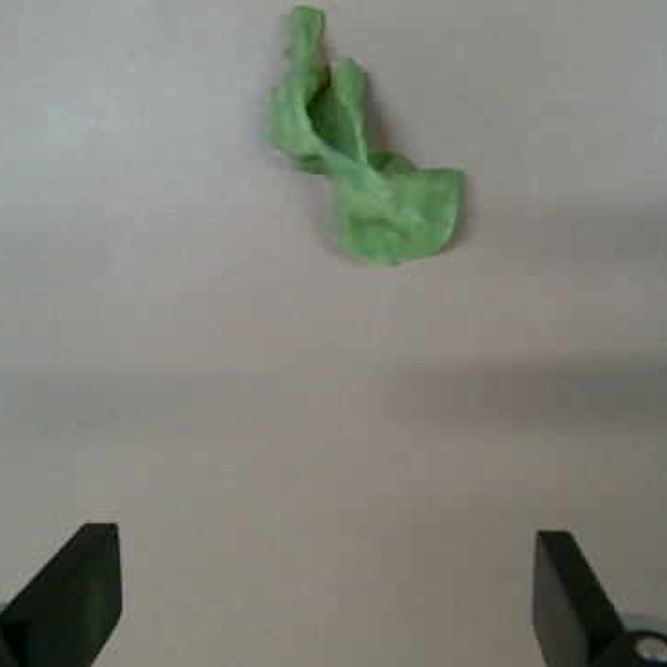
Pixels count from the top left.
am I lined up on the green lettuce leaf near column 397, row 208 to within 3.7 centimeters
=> No.
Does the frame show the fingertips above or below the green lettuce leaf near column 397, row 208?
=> Below.
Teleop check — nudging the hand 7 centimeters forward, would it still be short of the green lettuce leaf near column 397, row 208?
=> Yes.
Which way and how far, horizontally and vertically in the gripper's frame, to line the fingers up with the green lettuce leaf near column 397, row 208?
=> 2.1 centimeters right; 8.9 centimeters up.
